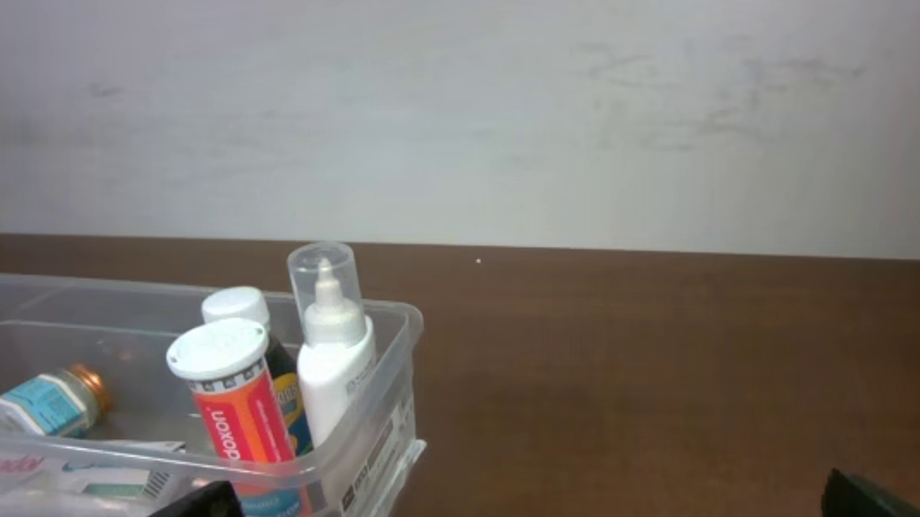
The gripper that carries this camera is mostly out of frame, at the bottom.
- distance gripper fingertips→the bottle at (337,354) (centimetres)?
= 20
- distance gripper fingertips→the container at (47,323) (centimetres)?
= 40
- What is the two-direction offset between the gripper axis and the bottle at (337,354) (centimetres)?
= left: 9 / down: 6
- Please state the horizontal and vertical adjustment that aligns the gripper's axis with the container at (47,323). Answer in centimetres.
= left: 30 / down: 9
